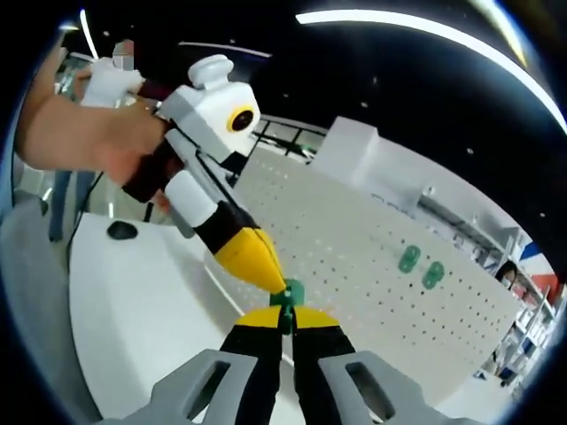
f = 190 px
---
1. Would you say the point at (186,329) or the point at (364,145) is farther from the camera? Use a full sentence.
Of the point at (186,329) and the point at (364,145), the camera is farther from the point at (364,145).
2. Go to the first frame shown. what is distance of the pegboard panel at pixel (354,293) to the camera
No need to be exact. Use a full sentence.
The z-distance from the camera to the pegboard panel at pixel (354,293) is 282 mm.
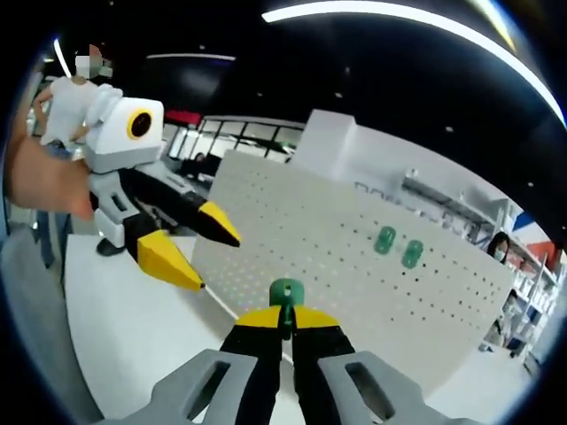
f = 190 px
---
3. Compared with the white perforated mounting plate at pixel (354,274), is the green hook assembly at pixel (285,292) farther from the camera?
No
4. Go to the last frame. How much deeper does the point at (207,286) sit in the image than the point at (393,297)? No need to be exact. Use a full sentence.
The point at (207,286) is farther from the camera than the point at (393,297) by 207 mm.
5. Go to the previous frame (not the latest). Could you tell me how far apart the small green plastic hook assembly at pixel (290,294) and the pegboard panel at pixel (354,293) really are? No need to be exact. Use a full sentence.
In the real scene, the small green plastic hook assembly at pixel (290,294) and the pegboard panel at pixel (354,293) are separated by 208 mm, point to point.
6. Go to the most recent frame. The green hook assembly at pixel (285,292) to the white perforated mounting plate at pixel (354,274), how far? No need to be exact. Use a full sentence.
The distance separating the green hook assembly at pixel (285,292) and the white perforated mounting plate at pixel (354,274) is roughly 200 mm.
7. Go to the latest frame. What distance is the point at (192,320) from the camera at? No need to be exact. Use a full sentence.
Relative to the camera, the point at (192,320) sits at a depth of 326 mm.
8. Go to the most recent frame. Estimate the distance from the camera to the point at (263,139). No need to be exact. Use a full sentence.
The distance between the lens and the point at (263,139) is 4024 mm.
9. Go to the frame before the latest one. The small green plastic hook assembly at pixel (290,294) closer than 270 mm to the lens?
Yes
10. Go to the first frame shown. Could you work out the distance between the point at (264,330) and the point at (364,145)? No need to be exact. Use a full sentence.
The vector from the point at (264,330) to the point at (364,145) has a length of 2910 mm.
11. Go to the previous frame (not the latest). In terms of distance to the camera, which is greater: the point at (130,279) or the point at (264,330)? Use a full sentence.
Out of the point at (130,279) and the point at (264,330), the one further from the camera is the point at (130,279).
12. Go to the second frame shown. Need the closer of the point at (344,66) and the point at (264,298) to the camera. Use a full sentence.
Of the point at (264,298) and the point at (344,66), the one nearer the lens is the point at (264,298).
